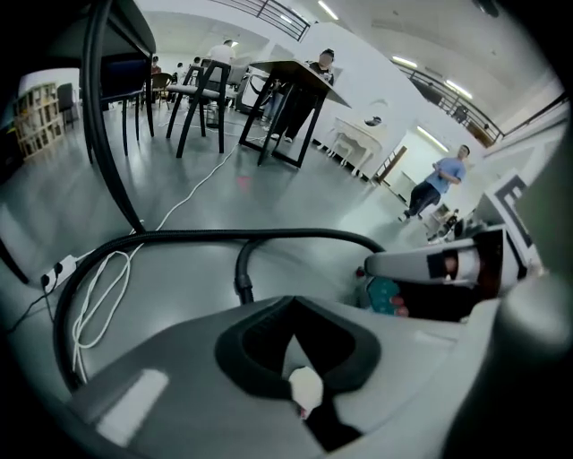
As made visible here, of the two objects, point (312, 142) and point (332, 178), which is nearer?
point (332, 178)

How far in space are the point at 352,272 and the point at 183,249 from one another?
0.789 m

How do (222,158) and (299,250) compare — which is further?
(222,158)

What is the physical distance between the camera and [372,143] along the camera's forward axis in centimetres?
184.9

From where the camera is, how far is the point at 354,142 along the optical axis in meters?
2.138

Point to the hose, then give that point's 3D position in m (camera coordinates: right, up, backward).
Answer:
(268, 236), at (-0.086, -0.024, -0.519)

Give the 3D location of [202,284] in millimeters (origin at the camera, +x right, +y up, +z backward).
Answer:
(-283, -177, -375)

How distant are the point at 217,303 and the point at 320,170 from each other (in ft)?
5.550

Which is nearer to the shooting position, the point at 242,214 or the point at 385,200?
the point at 242,214

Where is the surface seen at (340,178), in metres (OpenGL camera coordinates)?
(0.708, 0.723, -1.768)

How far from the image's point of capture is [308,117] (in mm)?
2395

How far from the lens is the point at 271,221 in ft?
2.242

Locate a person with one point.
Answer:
(439,179)

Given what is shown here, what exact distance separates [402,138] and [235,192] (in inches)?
119.12

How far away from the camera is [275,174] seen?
103.6 cm

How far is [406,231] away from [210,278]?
245.2cm

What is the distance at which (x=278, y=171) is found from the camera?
110.2 cm

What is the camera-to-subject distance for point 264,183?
0.892 metres

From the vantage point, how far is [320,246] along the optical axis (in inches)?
28.23
